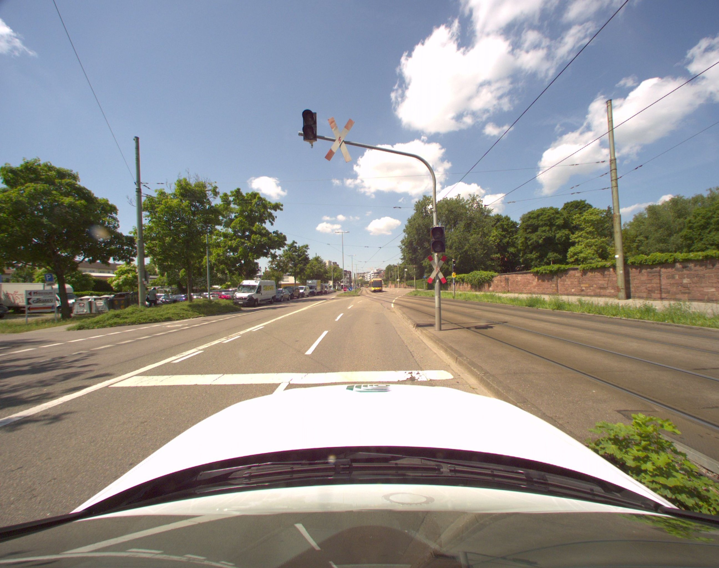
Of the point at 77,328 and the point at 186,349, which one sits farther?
the point at 77,328

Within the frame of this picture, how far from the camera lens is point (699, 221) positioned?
4513 cm

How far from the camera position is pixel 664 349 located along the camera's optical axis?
499 cm

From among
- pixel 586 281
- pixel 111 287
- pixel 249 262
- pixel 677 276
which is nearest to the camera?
pixel 677 276

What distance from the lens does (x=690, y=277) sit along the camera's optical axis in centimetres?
1192

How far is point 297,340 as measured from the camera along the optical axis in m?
7.53

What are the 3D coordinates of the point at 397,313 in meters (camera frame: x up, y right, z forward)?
(-1.59, 1.70, 13.93)

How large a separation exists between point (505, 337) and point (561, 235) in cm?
7809

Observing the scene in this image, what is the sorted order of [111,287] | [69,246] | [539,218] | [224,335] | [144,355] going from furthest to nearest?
[539,218]
[111,287]
[69,246]
[224,335]
[144,355]

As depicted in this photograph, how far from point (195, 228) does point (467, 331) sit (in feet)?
60.9

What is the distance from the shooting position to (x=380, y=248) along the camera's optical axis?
29277 mm

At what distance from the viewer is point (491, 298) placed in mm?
18824

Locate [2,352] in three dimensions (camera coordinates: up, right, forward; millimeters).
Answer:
(-2023, -10565, 7860)

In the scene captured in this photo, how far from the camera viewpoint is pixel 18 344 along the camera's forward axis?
911cm

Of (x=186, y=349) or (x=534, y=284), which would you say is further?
(x=534, y=284)

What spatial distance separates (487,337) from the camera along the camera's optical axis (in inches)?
264

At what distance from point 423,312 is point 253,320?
27.2 ft

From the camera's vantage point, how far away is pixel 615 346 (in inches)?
213

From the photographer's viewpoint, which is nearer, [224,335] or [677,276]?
[224,335]

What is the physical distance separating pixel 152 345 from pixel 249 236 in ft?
75.4

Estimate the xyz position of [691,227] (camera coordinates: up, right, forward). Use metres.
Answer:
(9.54, 57.78, 47.59)

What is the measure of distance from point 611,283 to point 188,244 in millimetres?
27173

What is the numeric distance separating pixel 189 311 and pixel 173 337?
363 inches
